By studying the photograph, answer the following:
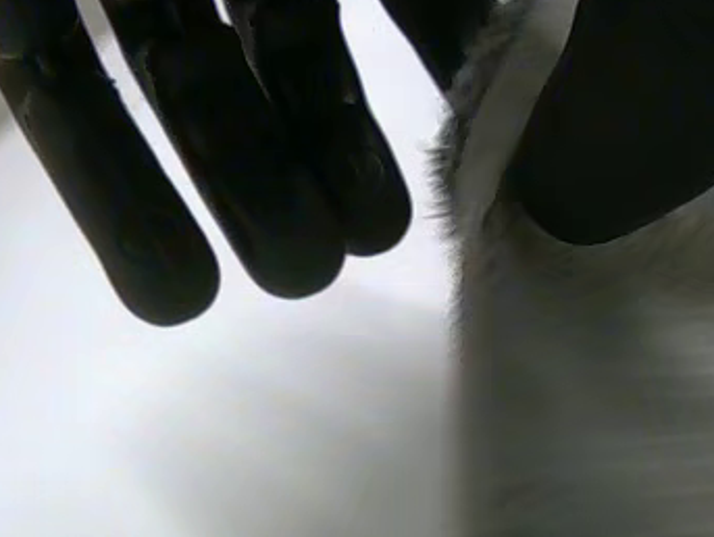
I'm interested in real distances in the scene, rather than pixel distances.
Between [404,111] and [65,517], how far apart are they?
20.0 centimetres

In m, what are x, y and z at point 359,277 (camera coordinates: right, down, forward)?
(0.001, 0.003, 0.278)

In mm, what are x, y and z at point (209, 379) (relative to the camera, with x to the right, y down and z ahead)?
(-50, 38, 279)

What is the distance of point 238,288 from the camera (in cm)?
30.9

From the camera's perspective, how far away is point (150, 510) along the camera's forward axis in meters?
0.25

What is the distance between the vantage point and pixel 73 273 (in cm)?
38.5

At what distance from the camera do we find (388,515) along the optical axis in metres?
0.21

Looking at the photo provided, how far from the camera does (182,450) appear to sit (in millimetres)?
261

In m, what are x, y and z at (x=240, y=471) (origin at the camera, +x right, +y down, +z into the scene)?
(-0.035, 0.061, 0.242)

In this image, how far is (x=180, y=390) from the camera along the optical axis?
0.929 feet

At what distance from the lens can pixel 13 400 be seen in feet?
1.09

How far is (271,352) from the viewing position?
0.894ft

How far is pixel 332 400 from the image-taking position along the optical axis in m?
0.24
